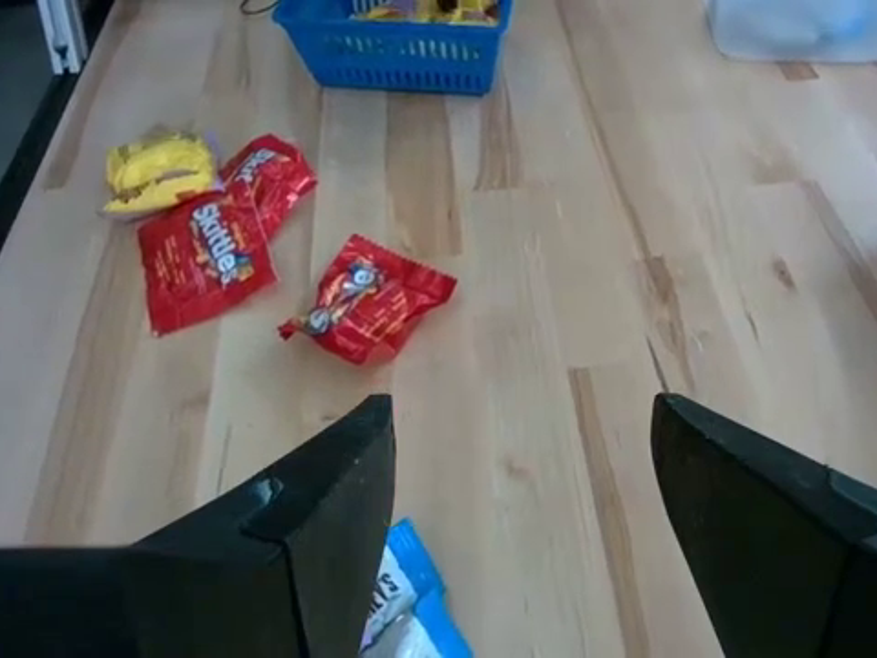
The TCP must translate sideways to align with the red packet at 203,262, by 16.7 centimeters to the left.
From the lens, the red packet at 203,262 is about 33.0 centimeters away.
